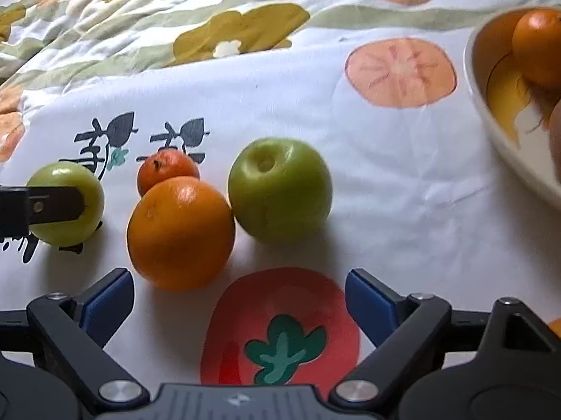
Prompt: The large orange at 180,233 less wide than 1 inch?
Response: no

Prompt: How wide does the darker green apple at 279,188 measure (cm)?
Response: ~5.1 centimetres

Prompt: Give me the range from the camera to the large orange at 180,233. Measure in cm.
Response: ~18.7 centimetres

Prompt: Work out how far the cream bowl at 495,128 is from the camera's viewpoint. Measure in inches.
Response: ~6.9 inches

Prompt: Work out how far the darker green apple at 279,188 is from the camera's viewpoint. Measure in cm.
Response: ~18.5 centimetres

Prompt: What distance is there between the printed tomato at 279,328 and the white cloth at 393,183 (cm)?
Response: ~10.2 centimetres

